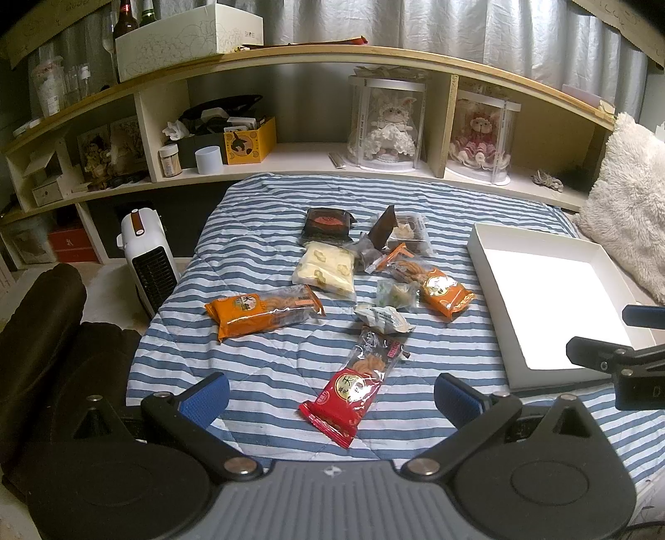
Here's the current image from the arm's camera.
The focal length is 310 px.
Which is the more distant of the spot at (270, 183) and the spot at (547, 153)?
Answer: Depth comparison of the spot at (270, 183) and the spot at (547, 153): the farther is the spot at (547, 153).
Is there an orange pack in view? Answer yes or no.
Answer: yes
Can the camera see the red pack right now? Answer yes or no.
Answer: yes
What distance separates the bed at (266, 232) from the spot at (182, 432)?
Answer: The distance separating the bed at (266, 232) and the spot at (182, 432) is roughly 45.2 centimetres.
